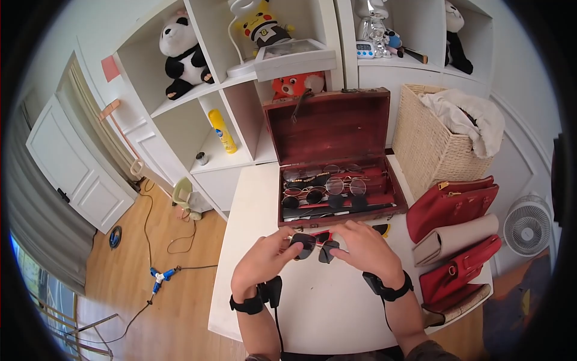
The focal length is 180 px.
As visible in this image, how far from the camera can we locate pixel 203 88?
20.51 inches

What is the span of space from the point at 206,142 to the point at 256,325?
2.816 feet

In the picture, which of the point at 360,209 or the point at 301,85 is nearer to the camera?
the point at 360,209

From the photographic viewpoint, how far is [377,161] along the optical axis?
56.7 cm

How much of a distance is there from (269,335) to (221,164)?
0.711 m

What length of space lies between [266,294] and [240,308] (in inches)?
2.45

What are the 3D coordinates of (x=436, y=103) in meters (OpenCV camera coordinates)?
(0.367, -0.186, 0.305)

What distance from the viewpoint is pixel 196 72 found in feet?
1.590

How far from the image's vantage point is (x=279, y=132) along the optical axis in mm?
615

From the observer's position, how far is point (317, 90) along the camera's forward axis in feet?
2.026

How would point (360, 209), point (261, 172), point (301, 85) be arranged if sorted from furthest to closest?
point (261, 172)
point (301, 85)
point (360, 209)

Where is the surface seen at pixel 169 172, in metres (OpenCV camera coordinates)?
(-1.129, -0.077, 1.516)

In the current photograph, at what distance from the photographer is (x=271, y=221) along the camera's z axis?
610 millimetres

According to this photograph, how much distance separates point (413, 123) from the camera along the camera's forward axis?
0.441m

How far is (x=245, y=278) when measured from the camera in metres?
0.247

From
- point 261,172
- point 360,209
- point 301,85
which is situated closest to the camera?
point 360,209

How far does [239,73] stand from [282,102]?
185mm

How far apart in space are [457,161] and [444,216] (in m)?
0.148

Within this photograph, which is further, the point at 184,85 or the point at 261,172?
the point at 261,172

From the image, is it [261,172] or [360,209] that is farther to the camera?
[261,172]

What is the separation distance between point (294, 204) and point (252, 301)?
331 millimetres

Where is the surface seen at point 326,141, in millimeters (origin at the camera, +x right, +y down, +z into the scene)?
(140, -134, 626)

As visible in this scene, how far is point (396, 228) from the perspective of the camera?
17.79 inches
